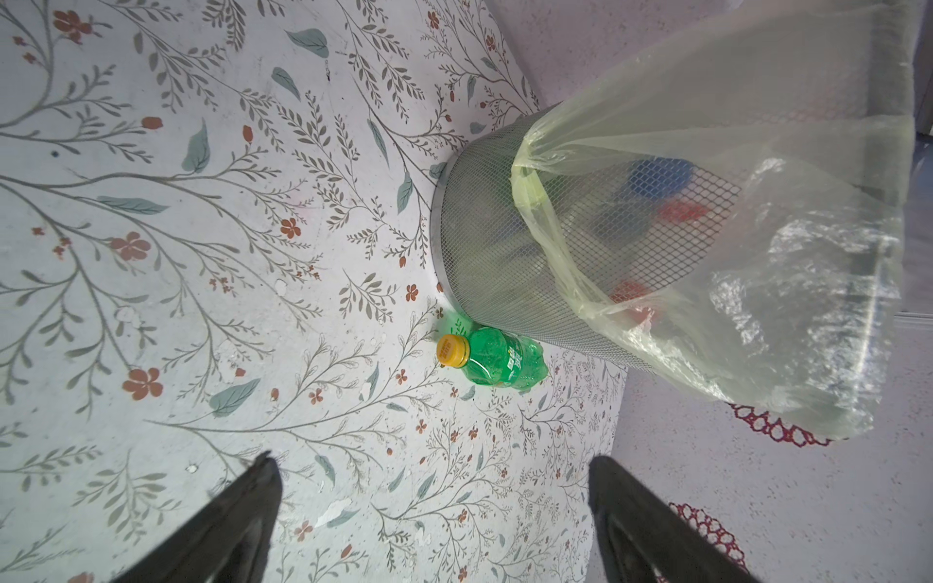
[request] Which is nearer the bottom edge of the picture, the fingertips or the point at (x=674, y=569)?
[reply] the point at (x=674, y=569)
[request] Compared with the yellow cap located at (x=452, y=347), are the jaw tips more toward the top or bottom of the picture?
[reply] bottom
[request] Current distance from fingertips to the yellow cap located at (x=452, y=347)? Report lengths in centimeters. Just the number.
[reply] 22.3
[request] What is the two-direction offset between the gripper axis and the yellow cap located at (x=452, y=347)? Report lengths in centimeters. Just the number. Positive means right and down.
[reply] 0.8, 10.3
